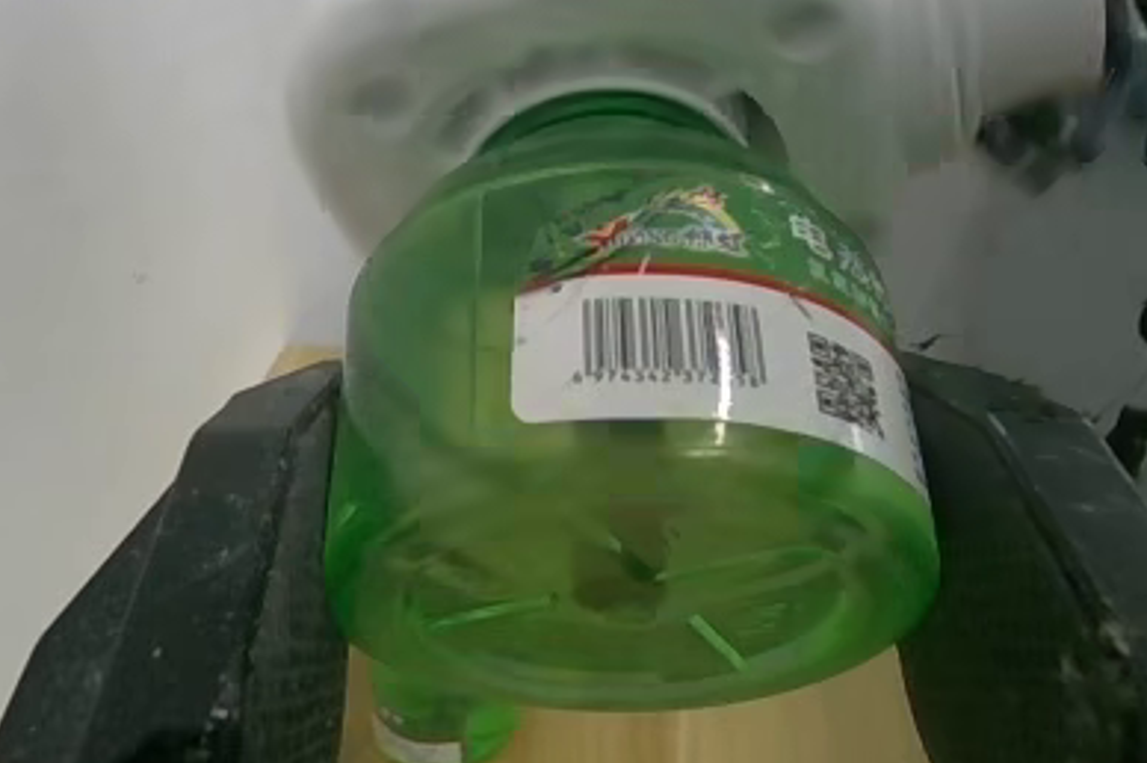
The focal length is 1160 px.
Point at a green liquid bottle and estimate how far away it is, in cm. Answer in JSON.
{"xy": [628, 483], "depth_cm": 6.7}
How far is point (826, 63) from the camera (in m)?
0.094
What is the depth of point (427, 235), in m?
0.083
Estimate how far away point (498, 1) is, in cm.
8.8
